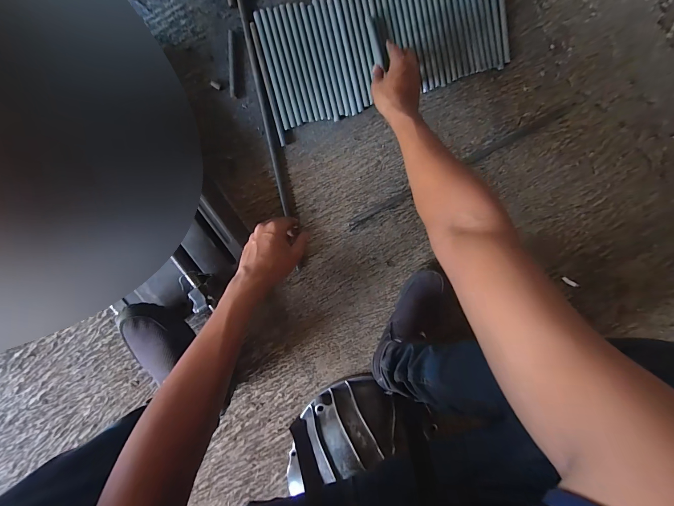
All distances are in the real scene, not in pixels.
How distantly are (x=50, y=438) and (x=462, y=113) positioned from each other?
3.549 feet

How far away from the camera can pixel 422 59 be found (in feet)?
1.833

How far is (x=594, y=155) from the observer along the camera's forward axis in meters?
0.629

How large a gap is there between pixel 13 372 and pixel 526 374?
0.877m

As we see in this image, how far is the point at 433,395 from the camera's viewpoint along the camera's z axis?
453 millimetres

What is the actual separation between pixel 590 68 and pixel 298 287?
29.28 inches

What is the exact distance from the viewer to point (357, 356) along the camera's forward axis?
25.62 inches

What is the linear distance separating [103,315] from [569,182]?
1009mm

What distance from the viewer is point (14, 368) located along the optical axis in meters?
0.585

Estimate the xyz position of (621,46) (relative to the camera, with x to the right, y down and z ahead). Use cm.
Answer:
(58.4, -42.4, 60.8)

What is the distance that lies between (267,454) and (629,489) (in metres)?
0.688

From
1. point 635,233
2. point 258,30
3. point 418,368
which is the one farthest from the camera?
point 635,233

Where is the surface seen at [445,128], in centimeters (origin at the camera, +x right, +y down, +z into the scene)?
(21.8, -24.9, 59.2)

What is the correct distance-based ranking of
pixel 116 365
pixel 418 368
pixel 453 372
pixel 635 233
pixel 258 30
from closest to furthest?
pixel 453 372 → pixel 418 368 → pixel 258 30 → pixel 116 365 → pixel 635 233

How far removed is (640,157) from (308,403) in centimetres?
89.8

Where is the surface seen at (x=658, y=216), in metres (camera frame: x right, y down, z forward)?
(0.718, -0.081, 0.661)

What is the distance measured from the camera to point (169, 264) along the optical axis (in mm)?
523

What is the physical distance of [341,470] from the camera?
0.527 m

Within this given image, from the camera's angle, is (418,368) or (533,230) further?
(533,230)

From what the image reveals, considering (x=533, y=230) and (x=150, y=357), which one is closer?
(x=150, y=357)

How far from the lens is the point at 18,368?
0.588 m

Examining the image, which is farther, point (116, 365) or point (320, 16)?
point (116, 365)

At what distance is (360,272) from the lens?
62.2 centimetres
